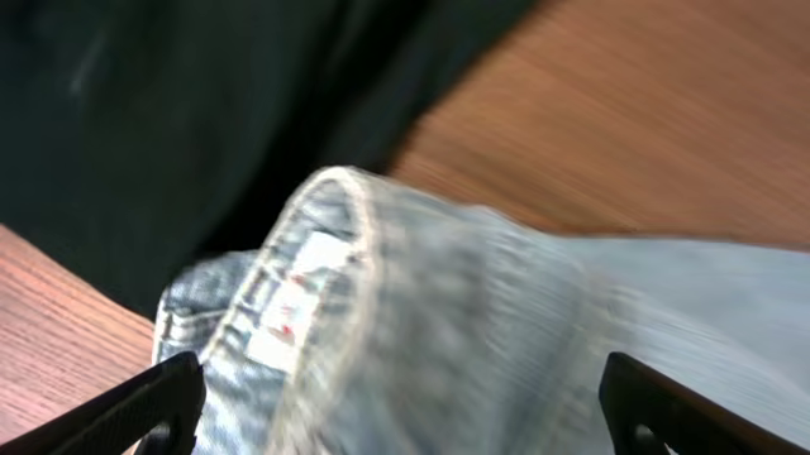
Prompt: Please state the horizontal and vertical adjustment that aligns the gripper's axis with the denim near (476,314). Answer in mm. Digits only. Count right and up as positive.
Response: [28, -29]

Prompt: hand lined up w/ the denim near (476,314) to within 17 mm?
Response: nope

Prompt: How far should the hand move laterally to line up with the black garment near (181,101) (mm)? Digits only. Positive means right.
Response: -75

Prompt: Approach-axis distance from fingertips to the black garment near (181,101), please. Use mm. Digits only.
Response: 72

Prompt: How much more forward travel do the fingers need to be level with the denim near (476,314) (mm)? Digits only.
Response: 60

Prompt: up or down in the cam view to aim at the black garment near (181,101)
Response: up

